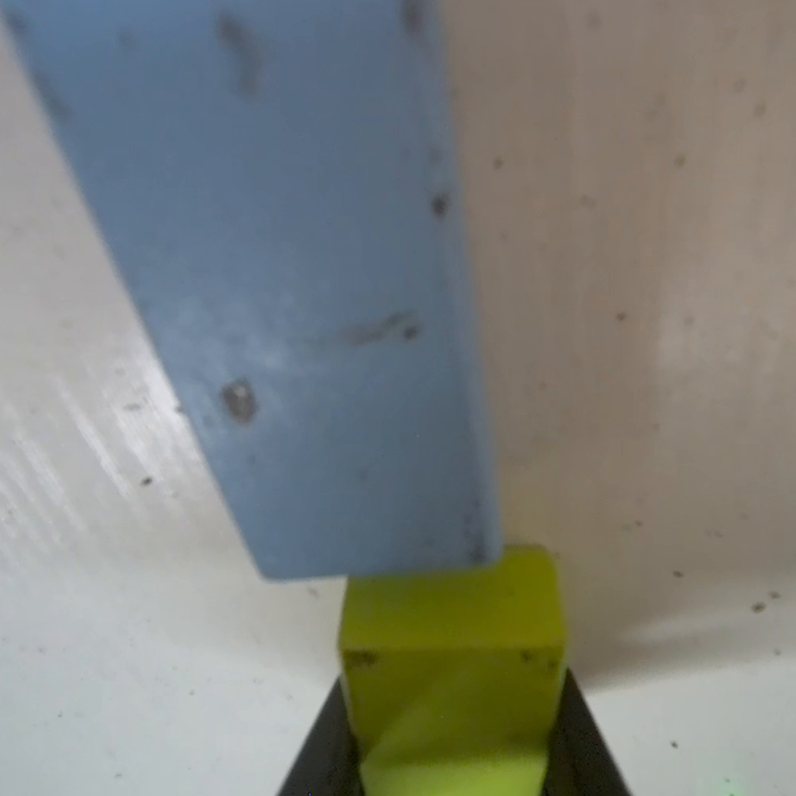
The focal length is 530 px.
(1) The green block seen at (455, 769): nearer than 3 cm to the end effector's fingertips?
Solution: Yes
